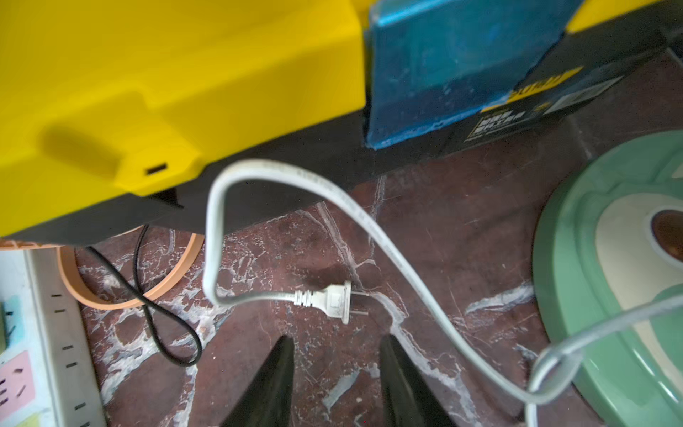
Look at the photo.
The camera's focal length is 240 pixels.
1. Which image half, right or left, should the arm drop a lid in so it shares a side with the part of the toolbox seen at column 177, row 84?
left
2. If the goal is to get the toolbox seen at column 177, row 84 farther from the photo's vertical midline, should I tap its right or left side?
right
